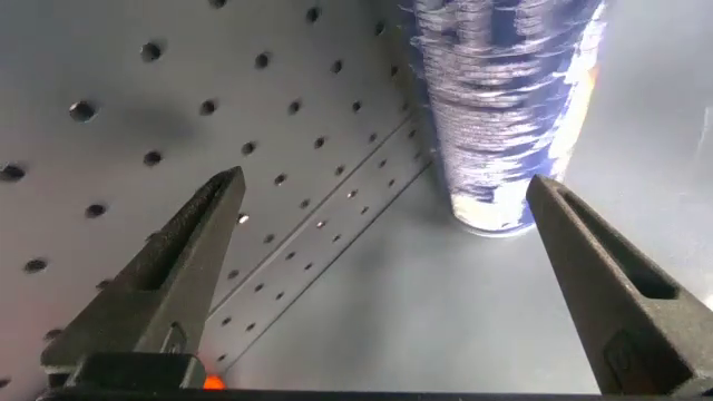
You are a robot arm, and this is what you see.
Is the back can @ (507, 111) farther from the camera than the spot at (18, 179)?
yes
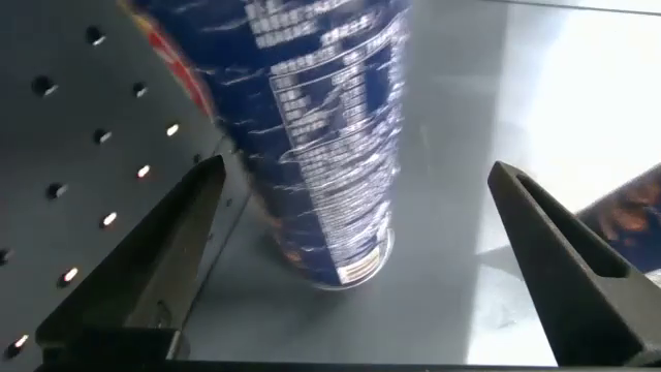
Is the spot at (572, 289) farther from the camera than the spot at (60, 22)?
no
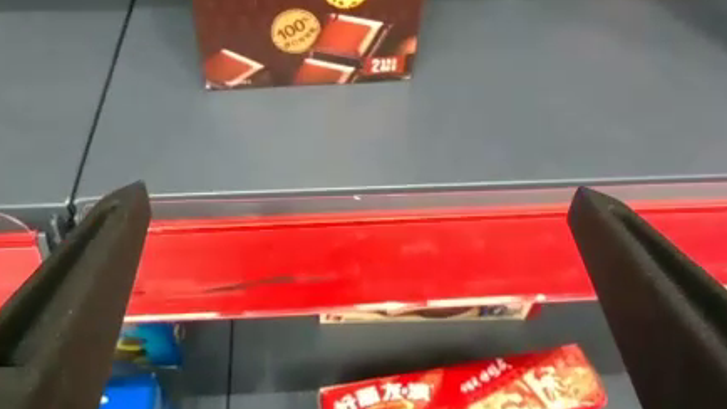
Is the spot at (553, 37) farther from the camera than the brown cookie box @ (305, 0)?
yes
